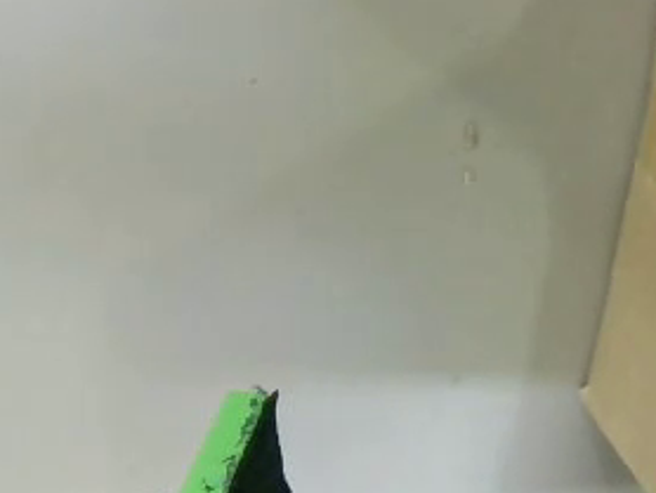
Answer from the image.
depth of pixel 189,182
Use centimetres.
Roughly 27 centimetres from the viewpoint.

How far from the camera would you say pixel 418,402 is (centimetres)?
Maybe 31 centimetres.

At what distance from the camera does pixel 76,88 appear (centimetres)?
25 centimetres from the camera.

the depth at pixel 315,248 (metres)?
Maybe 0.28 metres.

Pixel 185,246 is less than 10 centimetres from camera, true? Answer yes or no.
no

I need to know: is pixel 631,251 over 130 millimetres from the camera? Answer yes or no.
yes

